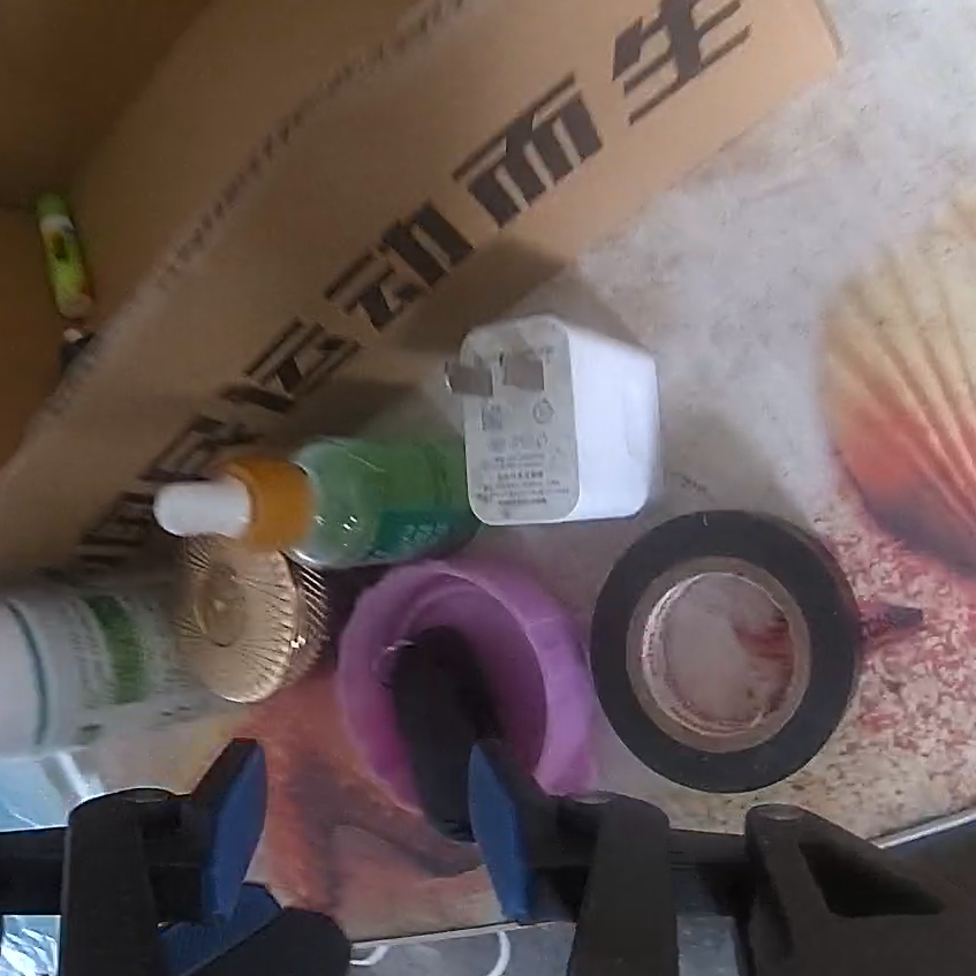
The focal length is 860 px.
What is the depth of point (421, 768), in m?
0.22
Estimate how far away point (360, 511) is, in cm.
19.6
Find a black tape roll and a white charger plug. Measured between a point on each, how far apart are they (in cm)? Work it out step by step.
Black tape roll: at (763, 550), depth ≈ 17.1 cm
White charger plug: at (558, 403), depth ≈ 16.6 cm
Gap in the image plane ≈ 5.5 cm
Depth gap = 17.1 - 16.6 = 0.5 cm
Straight-line distance = sqrt(gap in the image plane^2 + depth gap^2) = sqrt(5.5^2 + 0.5^2) = 5.5 cm
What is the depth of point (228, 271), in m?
0.15
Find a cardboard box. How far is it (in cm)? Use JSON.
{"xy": [237, 19], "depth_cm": 28.8}
